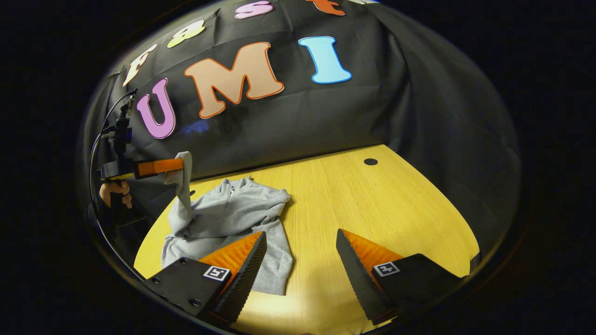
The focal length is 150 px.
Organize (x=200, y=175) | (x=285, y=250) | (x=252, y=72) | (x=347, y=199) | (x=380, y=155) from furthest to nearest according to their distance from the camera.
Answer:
(x=200, y=175), (x=380, y=155), (x=252, y=72), (x=347, y=199), (x=285, y=250)

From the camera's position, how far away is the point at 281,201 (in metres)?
0.410

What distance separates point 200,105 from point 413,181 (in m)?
0.886

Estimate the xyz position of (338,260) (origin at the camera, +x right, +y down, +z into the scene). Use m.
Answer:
(0.083, 0.207, 0.248)

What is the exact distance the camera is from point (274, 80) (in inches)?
19.27

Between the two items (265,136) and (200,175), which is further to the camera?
(200,175)

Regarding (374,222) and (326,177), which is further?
(326,177)

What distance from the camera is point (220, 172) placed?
27.61 inches

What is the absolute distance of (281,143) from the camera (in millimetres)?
633

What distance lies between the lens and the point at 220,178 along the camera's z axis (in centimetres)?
70.8

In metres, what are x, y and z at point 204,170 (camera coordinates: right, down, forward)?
(-0.492, -0.004, 0.680)

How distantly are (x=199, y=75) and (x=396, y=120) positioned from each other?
94.6 cm

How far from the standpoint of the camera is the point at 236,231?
33.7cm

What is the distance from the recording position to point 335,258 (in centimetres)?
25.3

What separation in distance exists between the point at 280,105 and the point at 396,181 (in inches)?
20.99

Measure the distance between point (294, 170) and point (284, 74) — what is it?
1.517 ft

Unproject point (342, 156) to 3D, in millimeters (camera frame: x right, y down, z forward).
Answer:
(194, -73, 634)

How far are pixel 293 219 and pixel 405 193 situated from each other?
337 mm

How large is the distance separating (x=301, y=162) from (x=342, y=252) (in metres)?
0.563

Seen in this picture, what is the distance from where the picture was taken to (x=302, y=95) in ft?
1.738

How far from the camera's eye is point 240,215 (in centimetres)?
37.3

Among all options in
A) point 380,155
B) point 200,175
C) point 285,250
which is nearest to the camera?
point 285,250

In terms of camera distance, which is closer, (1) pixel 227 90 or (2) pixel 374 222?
(2) pixel 374 222
